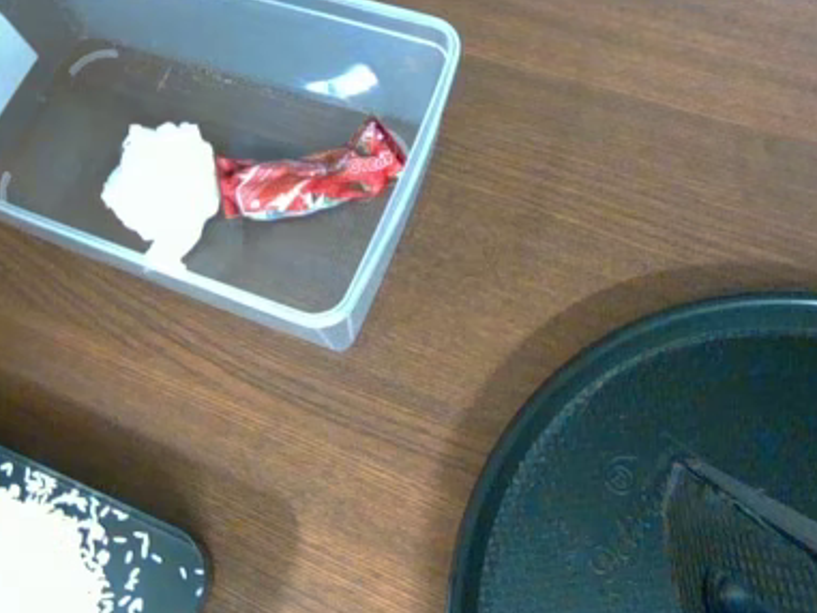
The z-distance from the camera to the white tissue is 0.44 metres.
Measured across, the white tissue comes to 0.07 metres.
